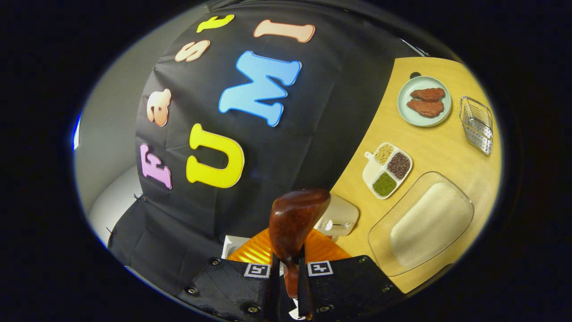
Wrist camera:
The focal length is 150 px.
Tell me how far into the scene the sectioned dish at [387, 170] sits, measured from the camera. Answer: 36.5 cm
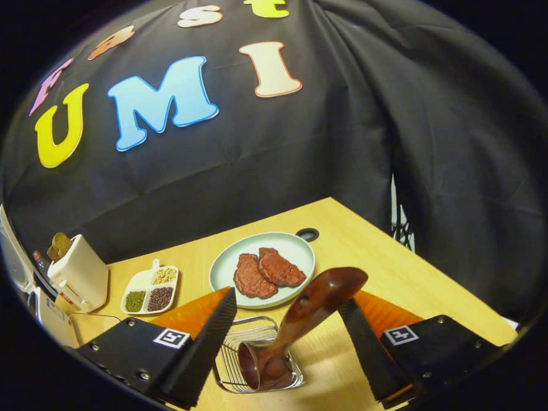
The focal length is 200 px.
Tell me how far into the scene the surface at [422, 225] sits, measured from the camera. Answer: 58.1 cm
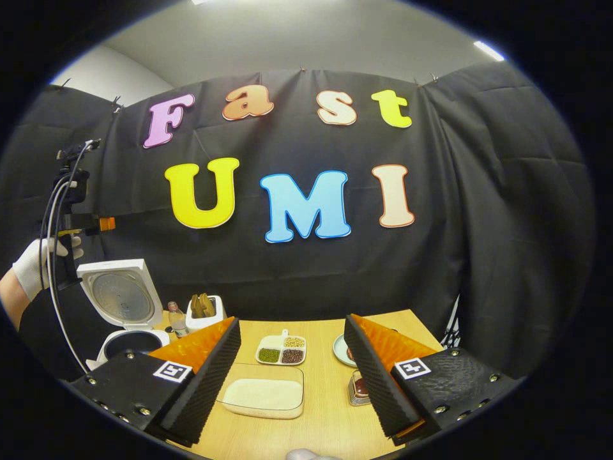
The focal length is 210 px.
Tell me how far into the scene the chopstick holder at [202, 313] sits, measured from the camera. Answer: 51.8 cm
